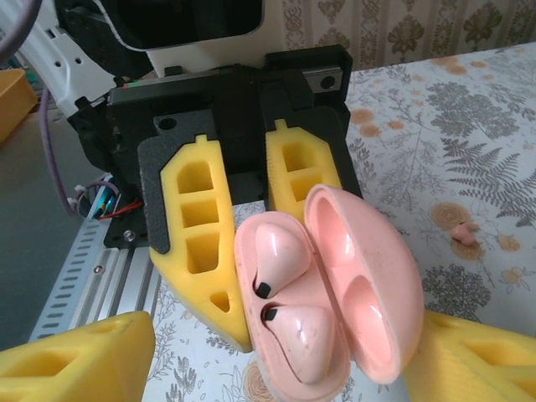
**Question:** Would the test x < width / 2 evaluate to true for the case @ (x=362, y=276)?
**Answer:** No.

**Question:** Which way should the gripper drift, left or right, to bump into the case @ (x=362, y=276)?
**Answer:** Right.

